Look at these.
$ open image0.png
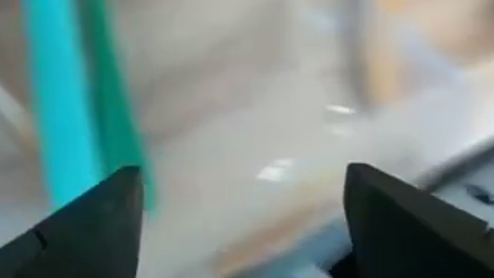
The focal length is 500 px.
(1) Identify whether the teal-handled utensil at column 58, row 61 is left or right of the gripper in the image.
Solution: Left.
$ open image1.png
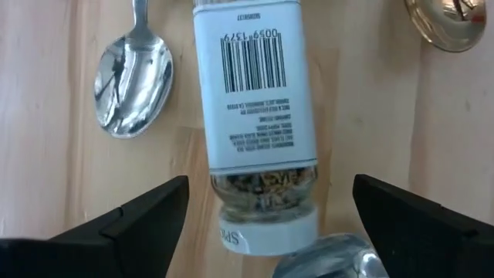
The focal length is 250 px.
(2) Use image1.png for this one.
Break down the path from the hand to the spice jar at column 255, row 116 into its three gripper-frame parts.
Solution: Looks like 1 centimetre left, 3 centimetres up and 1 centimetre back.
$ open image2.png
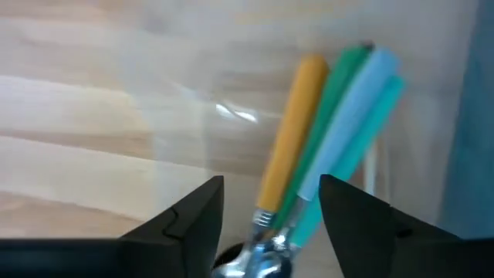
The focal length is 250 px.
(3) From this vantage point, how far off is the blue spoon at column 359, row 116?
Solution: Around 13 centimetres.
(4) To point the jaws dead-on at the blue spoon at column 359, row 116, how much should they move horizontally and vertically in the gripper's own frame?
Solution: 5 centimetres right and 2 centimetres up in the gripper's own frame.
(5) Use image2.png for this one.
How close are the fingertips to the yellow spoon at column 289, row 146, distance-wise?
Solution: I'd put it at 4 centimetres.
